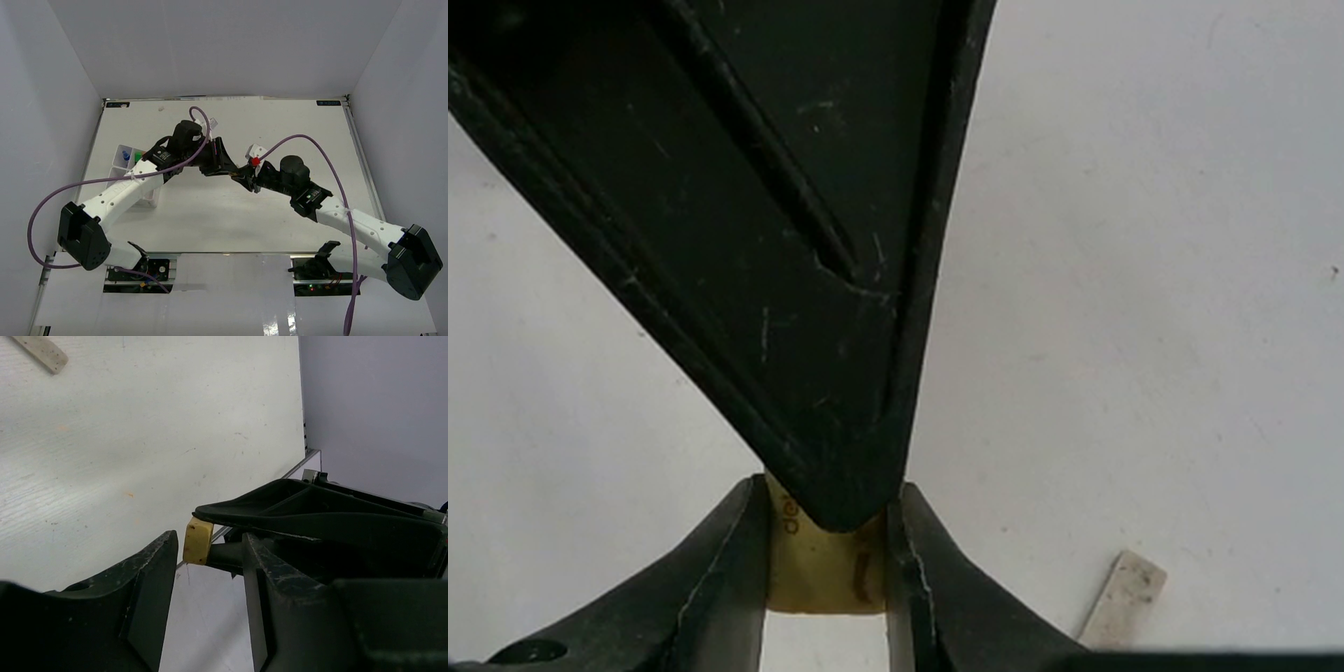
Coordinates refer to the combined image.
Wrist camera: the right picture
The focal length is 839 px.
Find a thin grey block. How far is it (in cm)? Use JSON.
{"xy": [1119, 594], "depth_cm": 33.7}
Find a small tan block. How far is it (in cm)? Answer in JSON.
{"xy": [819, 570], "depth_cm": 13.9}
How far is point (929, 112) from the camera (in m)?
0.099
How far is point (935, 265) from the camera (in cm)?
10.6
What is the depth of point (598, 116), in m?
0.089
